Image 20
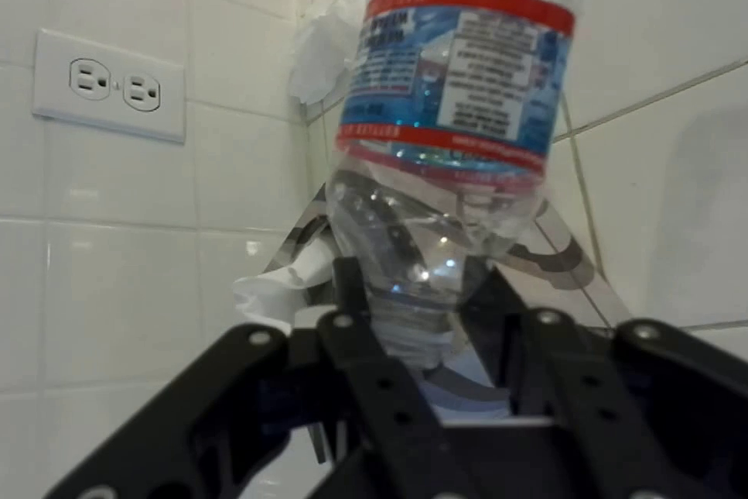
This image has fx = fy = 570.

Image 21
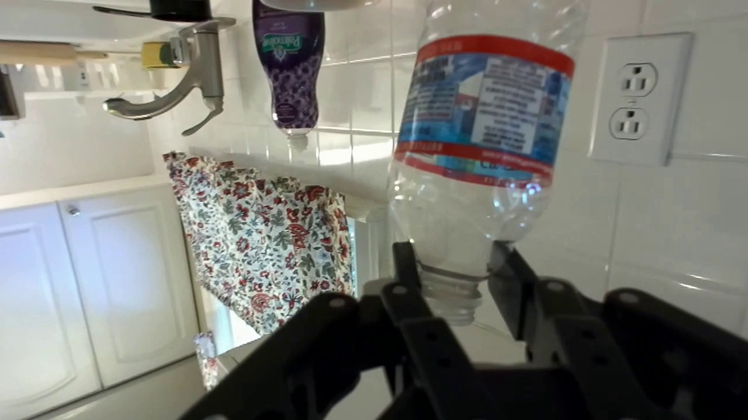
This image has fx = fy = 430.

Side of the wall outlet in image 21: right.
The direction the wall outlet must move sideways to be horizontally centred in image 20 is right.
